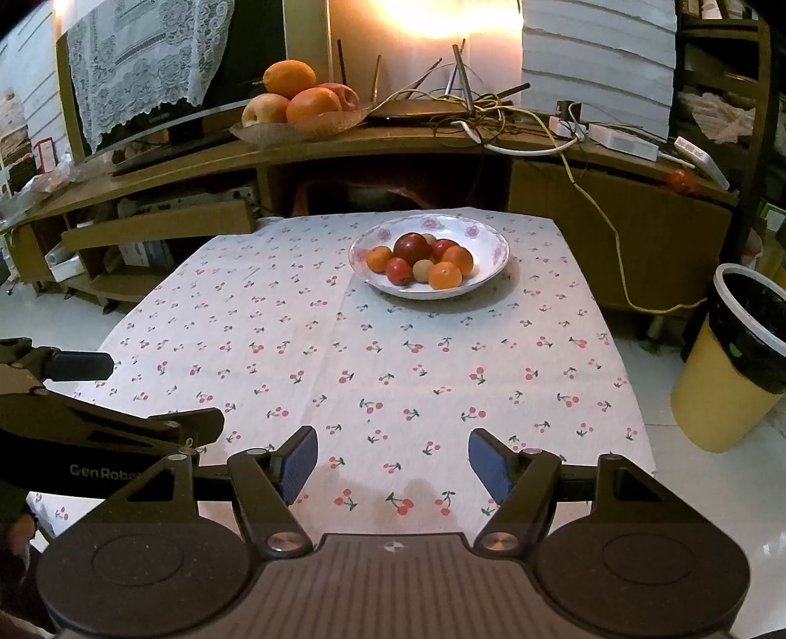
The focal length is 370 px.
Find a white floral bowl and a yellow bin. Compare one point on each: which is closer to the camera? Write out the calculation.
White floral bowl: pixel (490, 249), depth: about 41.3 cm
Yellow bin: pixel (708, 393), depth: about 45.8 cm
Comparison: 41.3 < 45.8
Answer: white floral bowl
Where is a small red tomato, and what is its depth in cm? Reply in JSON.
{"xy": [399, 271], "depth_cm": 38.0}
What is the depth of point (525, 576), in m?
0.05
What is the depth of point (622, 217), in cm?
47.5
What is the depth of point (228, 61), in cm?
54.5
